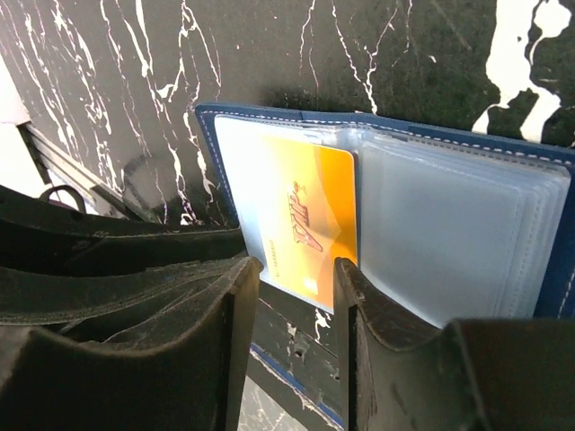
Query: Estimate the distance between the camera and the spot at pixel (508,229). Use millimetres. Format: JSON
Result: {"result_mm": 104}
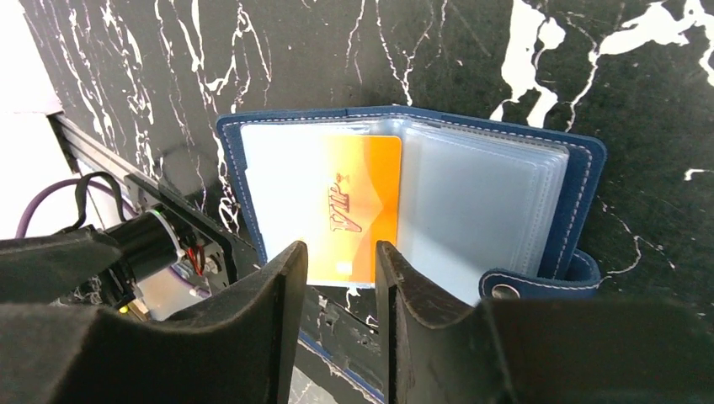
Query: Estimate the distance between the camera and the spot at pixel (32,190). Use millimetres. Format: JSON
Result: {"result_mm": 560}
